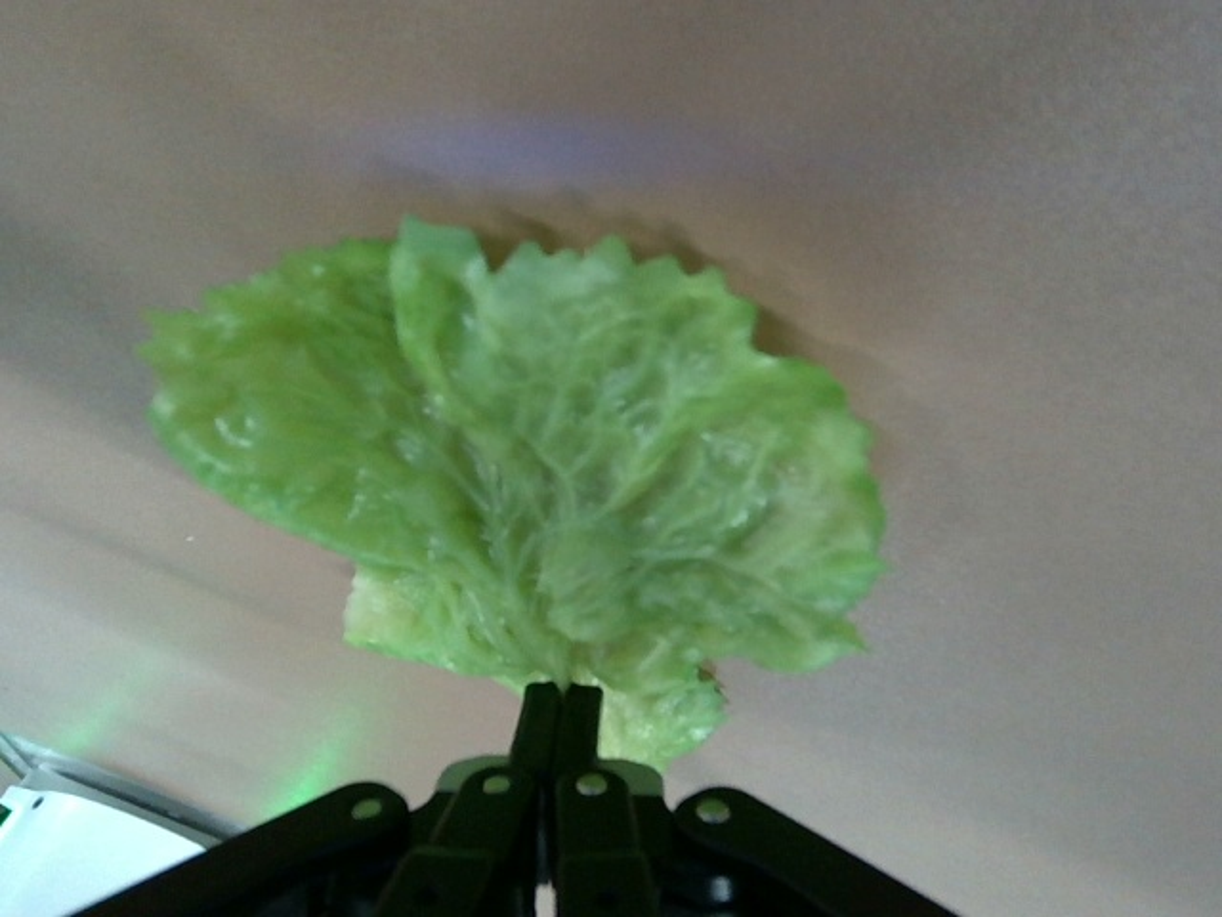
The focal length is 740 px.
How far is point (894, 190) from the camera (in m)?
0.081
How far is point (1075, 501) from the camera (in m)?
0.103
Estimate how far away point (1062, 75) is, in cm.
7.0
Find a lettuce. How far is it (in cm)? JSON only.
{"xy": [562, 469], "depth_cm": 11.1}
